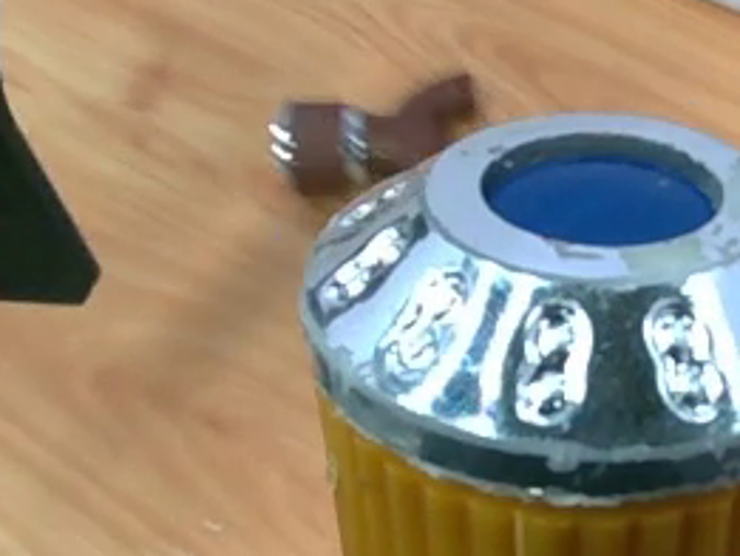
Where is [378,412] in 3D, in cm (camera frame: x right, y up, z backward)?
(0.1, -0.8, -7.3)

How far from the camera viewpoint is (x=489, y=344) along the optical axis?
0.071 meters

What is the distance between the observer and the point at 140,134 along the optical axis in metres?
0.580

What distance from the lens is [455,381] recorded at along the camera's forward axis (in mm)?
70

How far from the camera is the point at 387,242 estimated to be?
0.265 feet

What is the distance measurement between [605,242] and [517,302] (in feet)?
0.038

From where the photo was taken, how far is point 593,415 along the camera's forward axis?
68mm

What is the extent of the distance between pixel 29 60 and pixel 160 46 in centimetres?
6.2

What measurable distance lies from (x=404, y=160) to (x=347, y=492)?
0.437 meters

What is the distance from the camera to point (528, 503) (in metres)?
0.070

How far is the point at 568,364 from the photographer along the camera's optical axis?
2.72 inches

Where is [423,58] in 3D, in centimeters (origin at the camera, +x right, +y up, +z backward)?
(2.7, 9.7, -56.1)

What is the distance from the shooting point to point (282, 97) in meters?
0.570

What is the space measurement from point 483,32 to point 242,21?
11.4 centimetres

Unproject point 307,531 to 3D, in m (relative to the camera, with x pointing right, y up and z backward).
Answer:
(-0.021, -0.094, -0.462)

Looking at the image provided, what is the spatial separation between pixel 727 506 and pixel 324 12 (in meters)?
0.538

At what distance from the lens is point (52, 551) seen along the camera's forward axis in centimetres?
48.7

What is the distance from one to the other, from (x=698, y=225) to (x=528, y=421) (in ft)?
0.071
